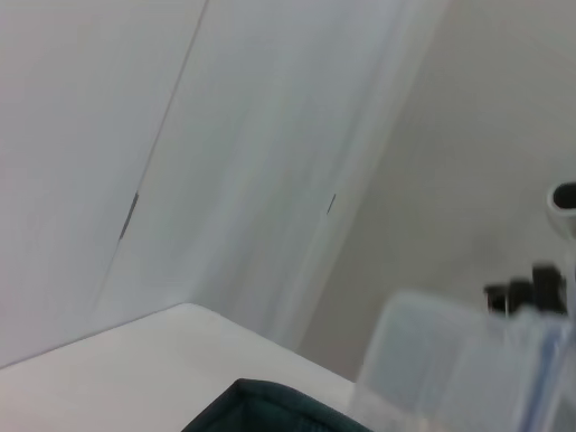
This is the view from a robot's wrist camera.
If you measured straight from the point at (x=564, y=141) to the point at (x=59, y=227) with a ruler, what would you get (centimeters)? 126.1 cm
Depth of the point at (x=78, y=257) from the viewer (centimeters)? 54.5 cm
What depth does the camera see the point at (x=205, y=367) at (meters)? 0.675 m
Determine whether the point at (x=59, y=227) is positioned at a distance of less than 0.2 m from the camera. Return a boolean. False
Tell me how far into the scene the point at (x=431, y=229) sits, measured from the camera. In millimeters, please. 1574 mm
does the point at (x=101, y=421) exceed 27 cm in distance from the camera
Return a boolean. True
